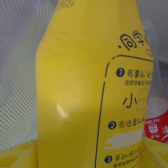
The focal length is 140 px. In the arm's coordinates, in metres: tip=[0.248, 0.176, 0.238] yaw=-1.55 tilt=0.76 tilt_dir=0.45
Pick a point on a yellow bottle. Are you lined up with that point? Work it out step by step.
Yellow bottle: pixel (84, 93)
Spot straight below the gripper: (88, 145)
Gap right in the image ~ 0.014 m (measured in the arm's xy plane; from this camera angle, the point appears left of the landing spot)
Gap up in the image ~ 0.027 m
Image right, in the arm's axes = (cos(yaw), sin(yaw)) = (cos(-1.55), sin(-1.55)) = (0.021, -1.000)
Image up, in the arm's axes = (-sin(yaw), cos(yaw)) = (1.000, 0.021)
Move = gap right * image right + gap up * image up = 0.014 * (0.021, -1.000) + 0.027 * (1.000, 0.021) = (0.027, -0.013) m
Goal = tip + move = (0.248, 0.176) + (0.027, -0.013) = (0.275, 0.163) m
Length of the move = sqrt(0.027**2 + (-0.013)**2) = 0.030 m
Lined up (within 0.02 m)? 0.030 >= 0.02, so no
